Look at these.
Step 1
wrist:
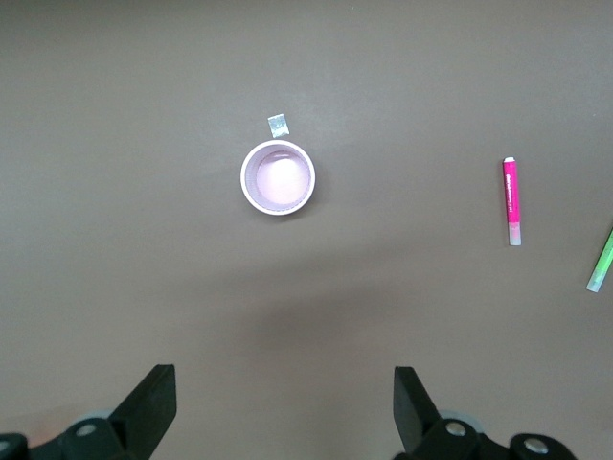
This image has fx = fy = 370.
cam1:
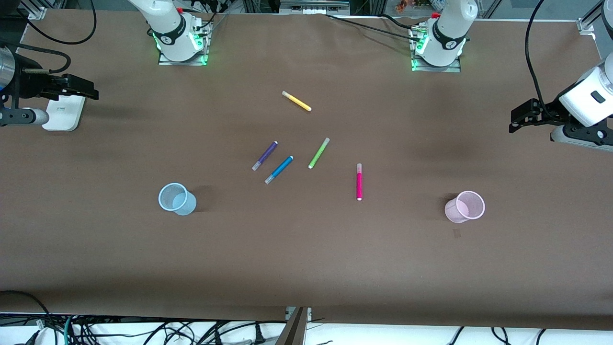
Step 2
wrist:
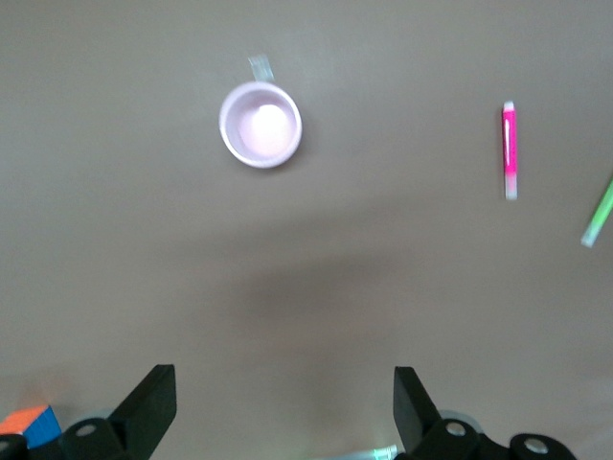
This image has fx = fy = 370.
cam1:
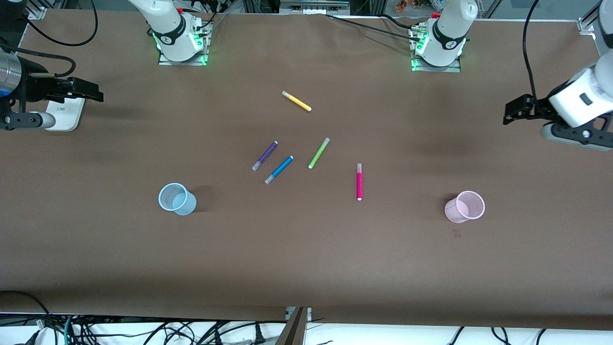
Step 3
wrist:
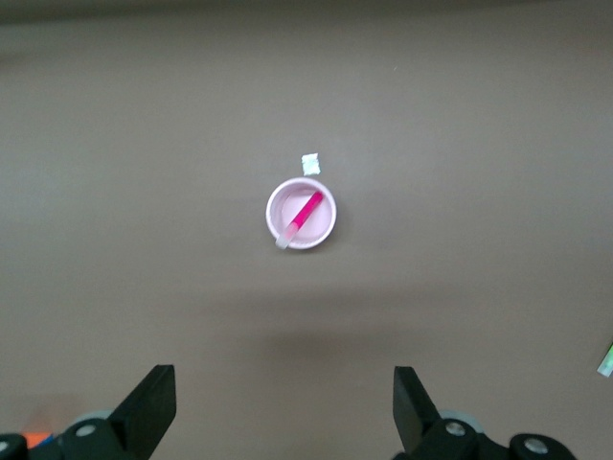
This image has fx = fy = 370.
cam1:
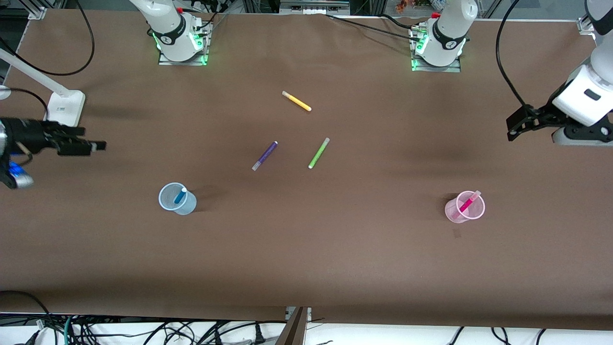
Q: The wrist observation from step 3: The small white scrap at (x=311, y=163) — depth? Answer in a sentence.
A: I'd say 567 millimetres.
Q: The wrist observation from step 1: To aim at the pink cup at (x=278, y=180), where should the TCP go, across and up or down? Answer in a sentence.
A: Move 34 millimetres to the left and 108 millimetres up to align with the pink cup at (x=278, y=180).
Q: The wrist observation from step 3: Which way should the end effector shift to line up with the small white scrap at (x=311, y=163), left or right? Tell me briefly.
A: Confirmed: right.
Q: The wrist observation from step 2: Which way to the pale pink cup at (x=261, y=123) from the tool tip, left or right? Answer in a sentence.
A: The answer is left.
